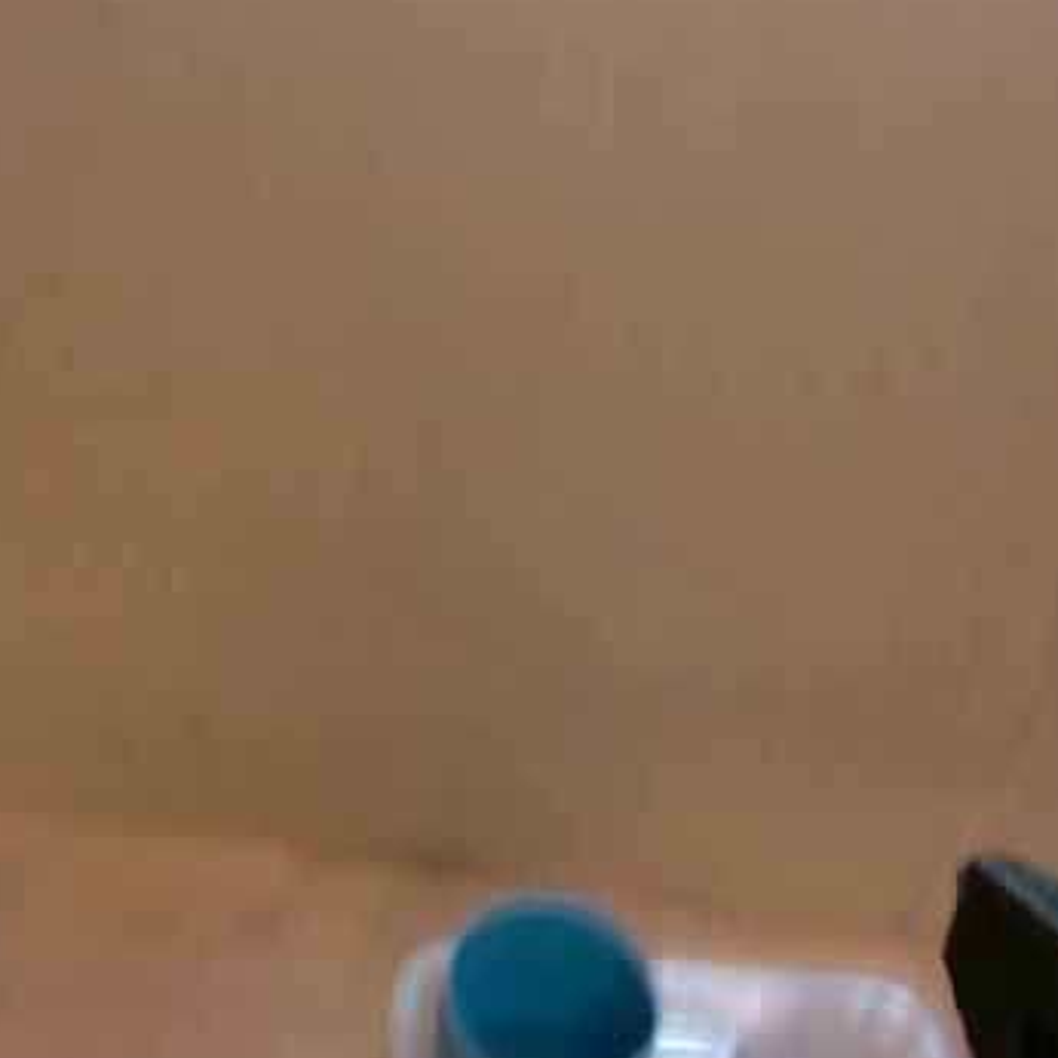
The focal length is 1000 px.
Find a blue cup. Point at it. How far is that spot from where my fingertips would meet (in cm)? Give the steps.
Where the fingertips would meet: at (461, 886), depth ≈ 9.5 cm
Blue cup: at (550, 992), depth ≈ 47.6 cm
Forward = object depth - fingertip depth = 47.6 - 9.5 = 38.1 cm
Right of the fingertips ≈ 3.9 cm
Down from the fingertips ≈ 18.6 cm
Distance = √(forward² + right² + down²) = √(38.1² + 3.9² + 18.6²) = 42.6 cm
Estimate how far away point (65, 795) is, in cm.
68.7
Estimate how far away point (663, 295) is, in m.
0.45
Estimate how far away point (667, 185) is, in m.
0.42
